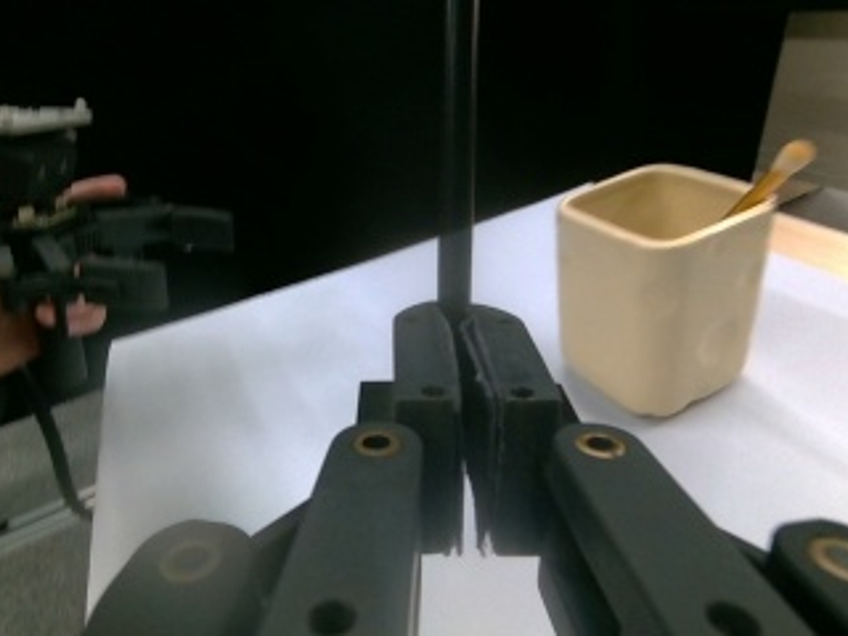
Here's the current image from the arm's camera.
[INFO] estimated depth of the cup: 25.7 centimeters
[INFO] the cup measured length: 14.0 centimeters
